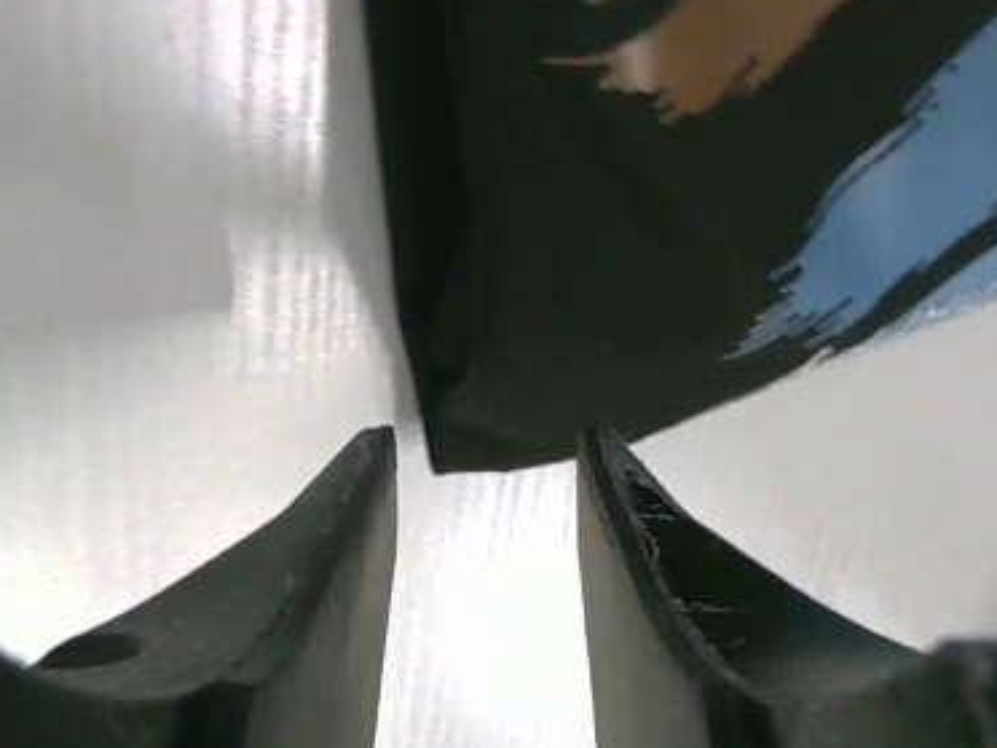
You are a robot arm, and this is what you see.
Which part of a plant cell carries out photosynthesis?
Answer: The chloroplast carries out photosynthesis.
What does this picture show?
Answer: A two-fingered gripper is over a pale, shiny surface, near the corner of a piece of black fabric with brown and blue brushstroke-like printing.
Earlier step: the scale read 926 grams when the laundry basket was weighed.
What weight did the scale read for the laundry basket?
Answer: The scale read 926 grams.
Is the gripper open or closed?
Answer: The gripper is open.
how far do I still have to push forward to be even with the black t-shirt seen at <529, 180>
Roughly is fine.
Answer: roughly 0.03 m
